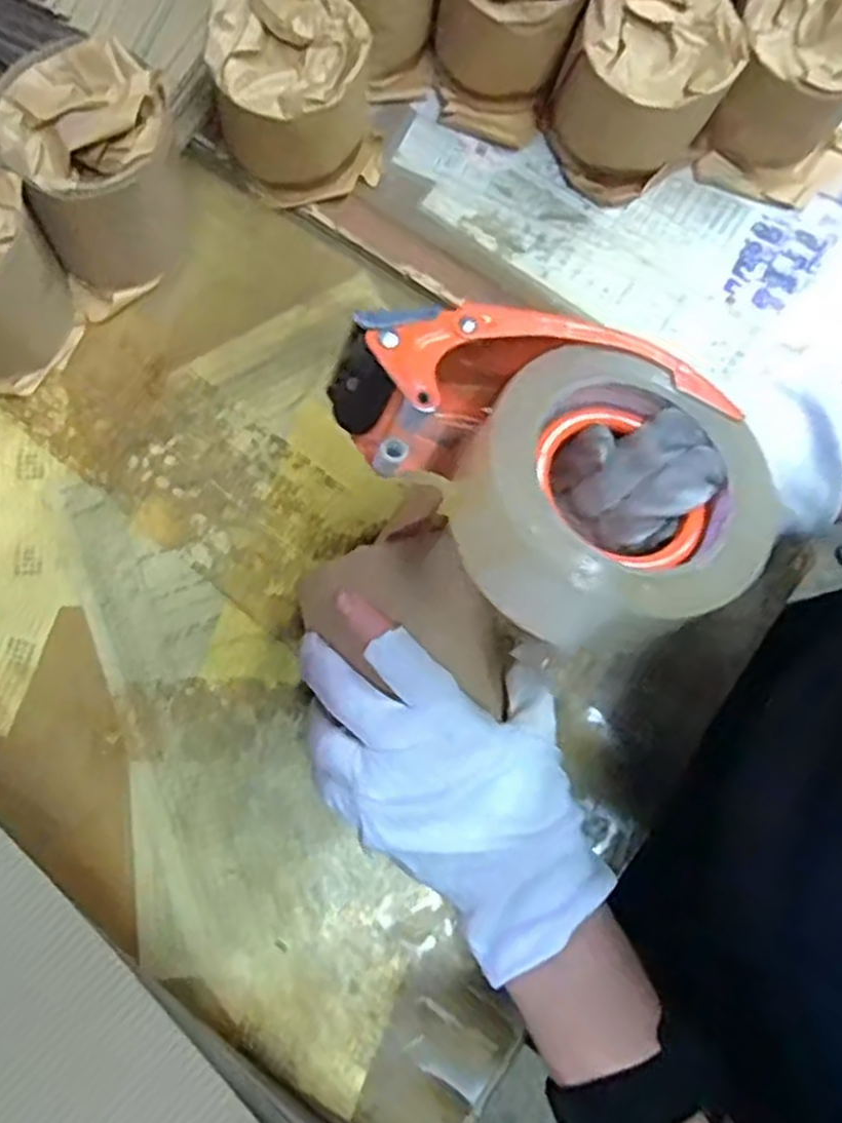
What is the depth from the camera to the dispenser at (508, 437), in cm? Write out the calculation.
Opposite edges: (373, 470), (770, 470)
True size across the view ≈ 16.2 cm
Apparent size = 770 − 373 = 397 px
Focal length ≈ 810 px
Distance = focal length × true size ÷ apparent size = 810 × 16.2 ÷ 397 = 33.1 cm
